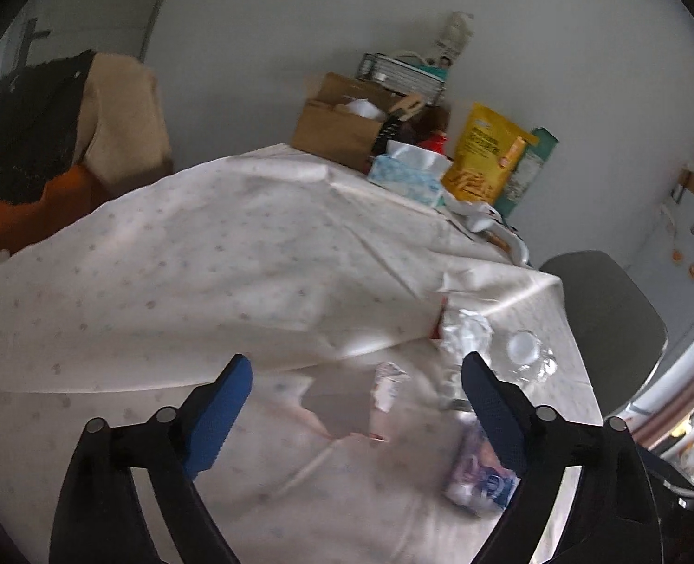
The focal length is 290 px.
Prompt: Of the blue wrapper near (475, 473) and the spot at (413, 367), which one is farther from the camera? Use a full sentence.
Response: Of the two, the spot at (413, 367) and the blue wrapper near (475, 473), the farther is the spot at (413, 367).

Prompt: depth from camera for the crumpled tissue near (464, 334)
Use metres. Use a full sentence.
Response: The distance from the camera to the crumpled tissue near (464, 334) is 0.222 m.

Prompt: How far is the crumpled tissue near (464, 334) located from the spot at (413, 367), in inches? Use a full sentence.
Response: distance from the crumpled tissue near (464, 334) to the spot at (413, 367) is roughly 2.0 in

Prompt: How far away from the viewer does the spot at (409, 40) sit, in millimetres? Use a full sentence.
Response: The range from the camera to the spot at (409, 40) is 696 mm.

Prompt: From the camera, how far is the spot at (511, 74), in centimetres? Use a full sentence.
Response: The spot at (511, 74) has a depth from the camera of 65.9 cm.

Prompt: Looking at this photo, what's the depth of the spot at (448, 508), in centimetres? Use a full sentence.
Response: The distance between the lens and the spot at (448, 508) is 13.6 cm.

